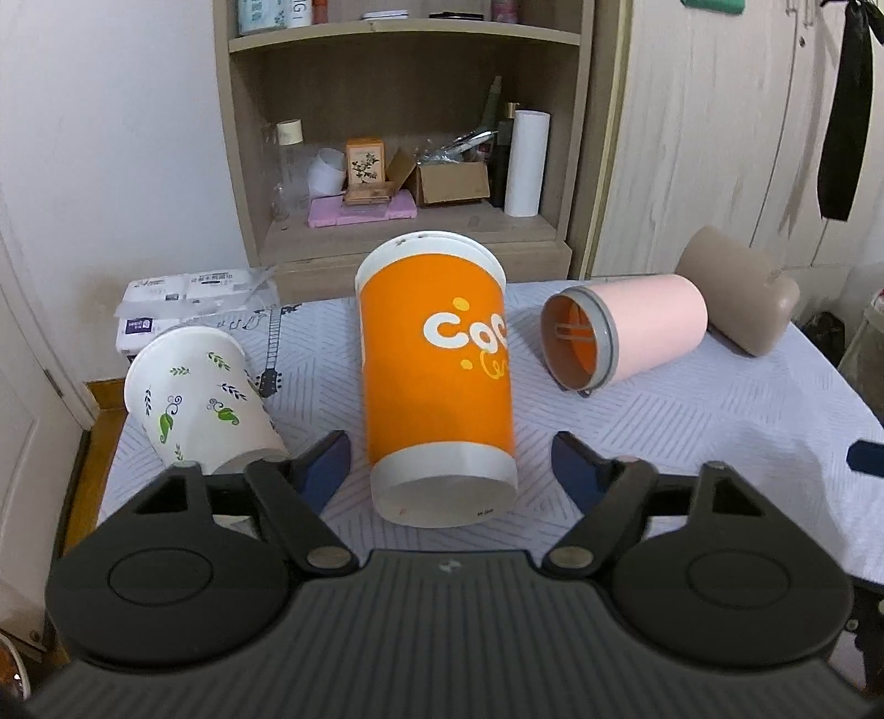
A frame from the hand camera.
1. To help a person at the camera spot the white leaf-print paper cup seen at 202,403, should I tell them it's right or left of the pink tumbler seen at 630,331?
left
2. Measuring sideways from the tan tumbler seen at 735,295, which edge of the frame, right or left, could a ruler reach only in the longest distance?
left
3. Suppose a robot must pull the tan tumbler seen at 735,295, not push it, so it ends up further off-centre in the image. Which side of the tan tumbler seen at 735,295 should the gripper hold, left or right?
right
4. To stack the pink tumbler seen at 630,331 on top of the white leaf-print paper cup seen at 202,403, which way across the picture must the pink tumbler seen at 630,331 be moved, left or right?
left
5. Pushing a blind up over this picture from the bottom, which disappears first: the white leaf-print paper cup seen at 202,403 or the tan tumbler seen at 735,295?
the white leaf-print paper cup
